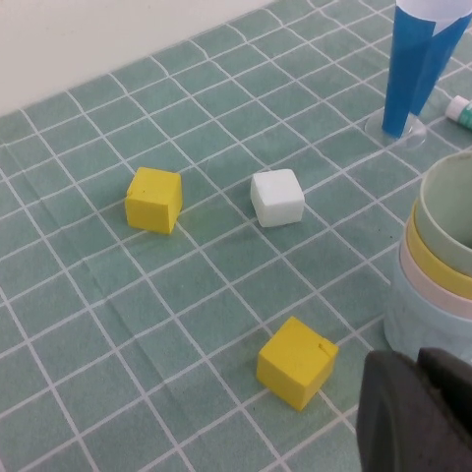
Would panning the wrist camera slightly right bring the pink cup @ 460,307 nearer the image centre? Yes
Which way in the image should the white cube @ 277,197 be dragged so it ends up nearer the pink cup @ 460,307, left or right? Right
